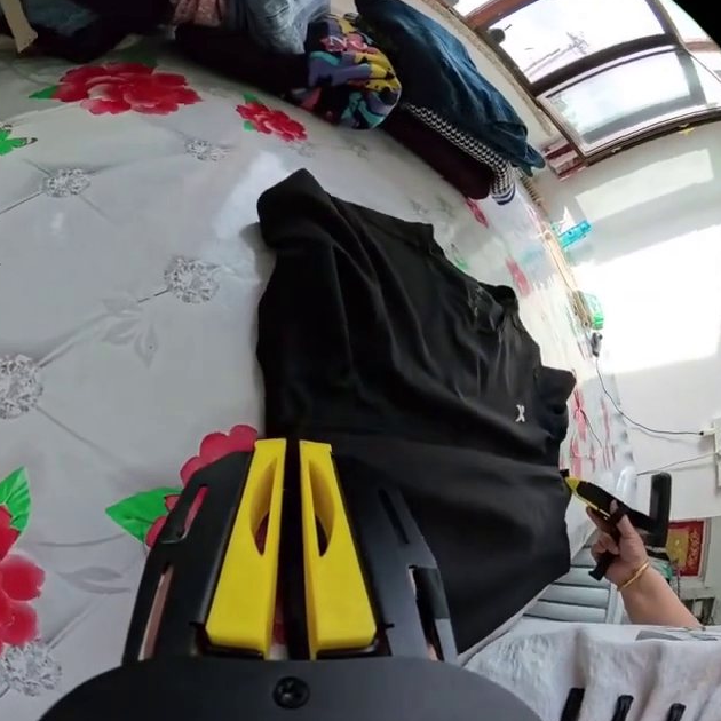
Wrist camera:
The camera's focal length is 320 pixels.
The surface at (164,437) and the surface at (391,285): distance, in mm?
223 mm
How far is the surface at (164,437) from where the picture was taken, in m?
0.139 m
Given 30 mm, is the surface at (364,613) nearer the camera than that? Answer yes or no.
No
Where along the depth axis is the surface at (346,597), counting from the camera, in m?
0.058 m
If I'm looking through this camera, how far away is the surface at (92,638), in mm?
73 mm
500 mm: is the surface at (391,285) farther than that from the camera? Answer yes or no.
No
